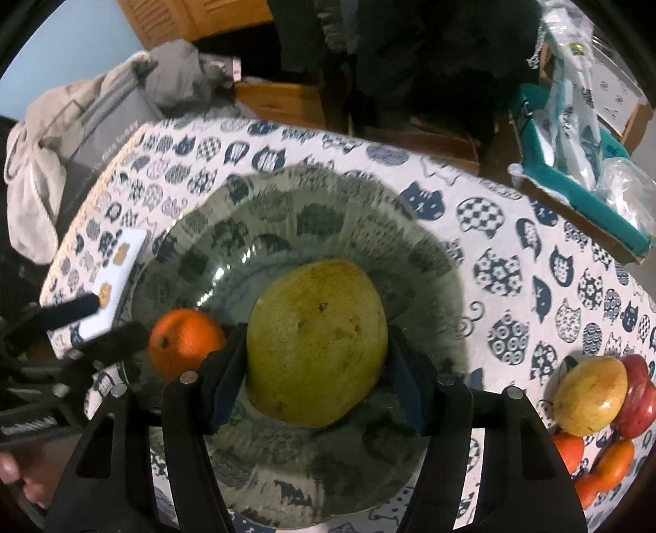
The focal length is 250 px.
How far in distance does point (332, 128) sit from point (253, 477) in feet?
2.570

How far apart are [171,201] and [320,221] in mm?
193

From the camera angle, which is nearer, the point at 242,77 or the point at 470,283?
the point at 470,283

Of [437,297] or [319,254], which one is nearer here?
[437,297]

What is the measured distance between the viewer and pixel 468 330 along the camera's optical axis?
0.141 metres

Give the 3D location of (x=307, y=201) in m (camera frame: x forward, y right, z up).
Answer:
(0.221, -0.008, 0.057)

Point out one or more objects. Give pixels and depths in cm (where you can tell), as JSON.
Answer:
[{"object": "yellow mango", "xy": [591, 395]}, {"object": "red apple", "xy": [635, 390]}, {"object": "teal box", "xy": [582, 192]}, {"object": "plate", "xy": [286, 205], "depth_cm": 22.6}, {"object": "yellow-green mango", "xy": [317, 340], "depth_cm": 8.3}]

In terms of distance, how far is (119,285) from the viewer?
230mm

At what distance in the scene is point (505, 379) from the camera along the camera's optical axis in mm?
122

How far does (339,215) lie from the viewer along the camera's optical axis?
0.210 meters

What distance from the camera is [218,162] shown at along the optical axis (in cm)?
26.5

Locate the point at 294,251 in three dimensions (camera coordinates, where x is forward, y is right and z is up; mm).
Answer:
(214, -19, 12)

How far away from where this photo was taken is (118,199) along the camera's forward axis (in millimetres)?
294

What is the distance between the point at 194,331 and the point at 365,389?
12.2cm

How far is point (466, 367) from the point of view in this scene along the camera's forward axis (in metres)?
0.130

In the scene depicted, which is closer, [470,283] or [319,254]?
[470,283]

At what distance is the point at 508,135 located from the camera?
307 millimetres

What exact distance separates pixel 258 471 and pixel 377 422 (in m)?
0.102
